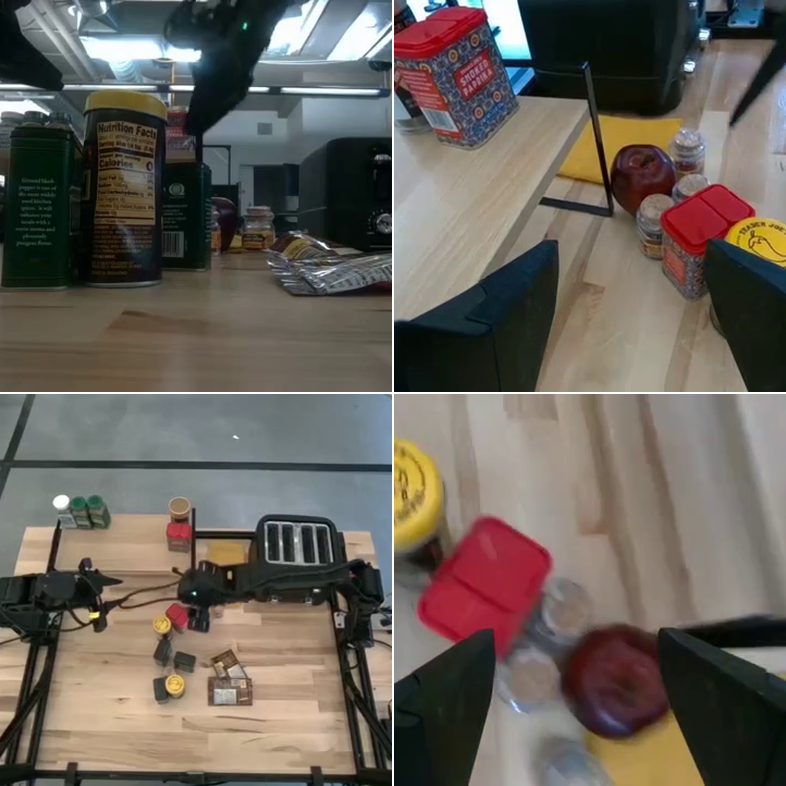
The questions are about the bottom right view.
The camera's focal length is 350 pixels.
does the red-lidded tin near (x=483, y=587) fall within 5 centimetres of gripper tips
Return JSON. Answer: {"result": false}
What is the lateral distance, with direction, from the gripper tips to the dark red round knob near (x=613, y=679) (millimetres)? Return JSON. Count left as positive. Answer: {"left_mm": -26}
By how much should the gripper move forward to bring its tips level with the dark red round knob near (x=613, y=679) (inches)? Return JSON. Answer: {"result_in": 2.6}
